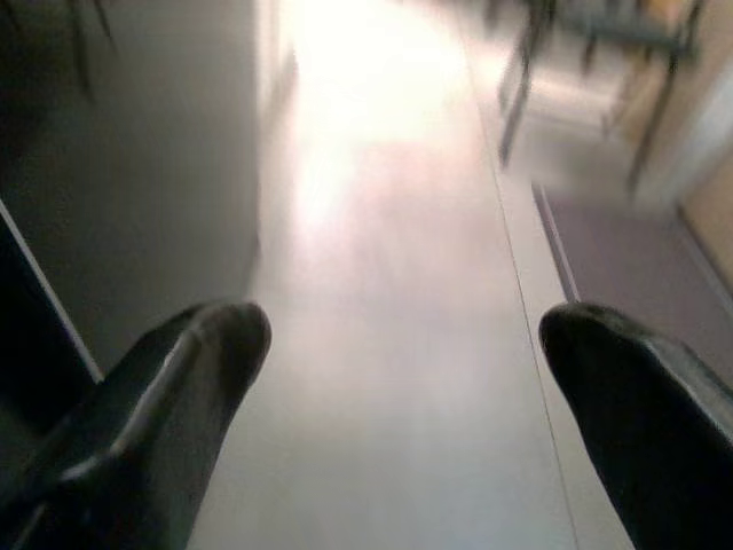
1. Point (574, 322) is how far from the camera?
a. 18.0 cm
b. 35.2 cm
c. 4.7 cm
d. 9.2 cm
d
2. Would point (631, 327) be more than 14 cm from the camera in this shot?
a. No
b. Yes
a
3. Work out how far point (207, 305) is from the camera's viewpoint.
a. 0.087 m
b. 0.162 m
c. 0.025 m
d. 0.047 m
a
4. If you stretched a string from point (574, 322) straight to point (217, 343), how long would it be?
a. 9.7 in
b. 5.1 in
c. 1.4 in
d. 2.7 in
d
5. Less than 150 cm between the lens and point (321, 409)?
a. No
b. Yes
b
